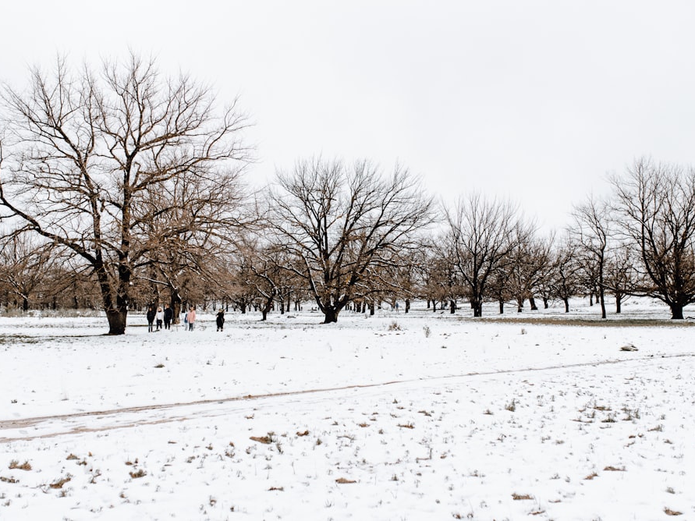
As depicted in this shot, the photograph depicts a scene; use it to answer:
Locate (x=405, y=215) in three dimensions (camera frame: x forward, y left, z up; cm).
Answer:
(3507, -429, 335)

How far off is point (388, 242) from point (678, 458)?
28933mm

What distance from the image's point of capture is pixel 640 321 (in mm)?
33949

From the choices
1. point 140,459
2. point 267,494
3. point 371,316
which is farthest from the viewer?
point 371,316

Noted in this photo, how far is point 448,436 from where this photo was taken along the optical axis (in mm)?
6833

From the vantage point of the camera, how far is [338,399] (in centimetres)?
960

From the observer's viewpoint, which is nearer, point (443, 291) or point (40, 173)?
point (40, 173)

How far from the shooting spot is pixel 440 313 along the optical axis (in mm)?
56834

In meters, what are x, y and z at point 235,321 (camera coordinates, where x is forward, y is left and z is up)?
(37.60, 9.03, -4.96)

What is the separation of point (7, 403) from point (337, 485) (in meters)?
7.54

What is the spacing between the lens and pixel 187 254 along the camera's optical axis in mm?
21224

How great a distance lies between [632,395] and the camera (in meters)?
9.62

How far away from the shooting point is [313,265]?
35.3 metres

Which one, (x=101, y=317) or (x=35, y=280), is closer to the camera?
(x=35, y=280)

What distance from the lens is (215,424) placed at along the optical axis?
296 inches

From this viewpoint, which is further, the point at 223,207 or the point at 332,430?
the point at 223,207

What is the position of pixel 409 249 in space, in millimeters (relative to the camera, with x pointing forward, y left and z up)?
(34292, -4538, 767)

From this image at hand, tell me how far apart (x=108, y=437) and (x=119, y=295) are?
16.0 m

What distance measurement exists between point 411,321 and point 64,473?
29638 millimetres

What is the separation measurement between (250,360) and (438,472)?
1001cm

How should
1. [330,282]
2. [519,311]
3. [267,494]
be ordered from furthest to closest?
[519,311], [330,282], [267,494]

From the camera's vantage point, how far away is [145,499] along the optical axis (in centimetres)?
455

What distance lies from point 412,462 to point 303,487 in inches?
58.8
